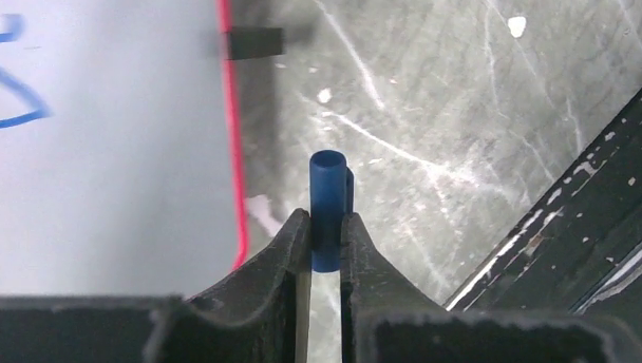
Judging from the image, how far is the spot at pixel x=626, y=16 from the spot at pixel x=391, y=33 in centimeters? Tell me briefly.
=> Around 11.8 cm, point to point.
Distance between the spot at pixel x=240, y=49 and the spot at pixel x=378, y=87 please
Give it in centimeters. Tell me briefly.
=> Straight line: 7.7 cm.
What's the distance from my viewpoint to the spot at pixel x=388, y=159 in centimeters? Answer in a sentence.
=> It's about 25.8 cm away.
Is the spot at pixel x=391, y=33 in excess of 10 cm from the lens?
=> Yes
what is distance of the spot at pixel x=247, y=76 to the camera
Give it in centimeters. Tell me briefly.
=> Looks like 25.5 cm.
